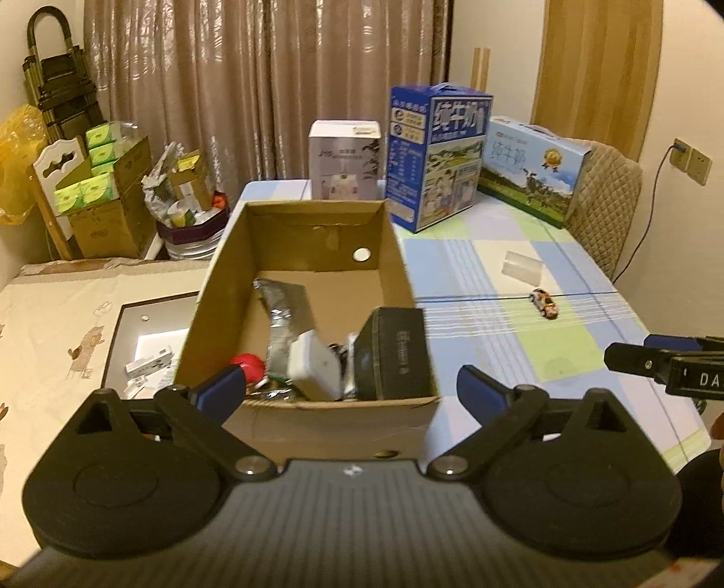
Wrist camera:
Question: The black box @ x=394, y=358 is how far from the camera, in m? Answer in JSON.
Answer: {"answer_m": 0.261}

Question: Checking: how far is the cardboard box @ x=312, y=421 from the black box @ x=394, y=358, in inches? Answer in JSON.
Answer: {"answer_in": 3.2}

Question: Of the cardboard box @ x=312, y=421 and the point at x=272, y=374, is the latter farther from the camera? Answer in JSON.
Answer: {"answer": true}

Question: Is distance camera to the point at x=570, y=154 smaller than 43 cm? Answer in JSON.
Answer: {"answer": false}

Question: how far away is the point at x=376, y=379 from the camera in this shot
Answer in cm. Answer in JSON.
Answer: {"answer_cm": 25.5}

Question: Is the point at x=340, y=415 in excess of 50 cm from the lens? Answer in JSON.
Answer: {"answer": false}

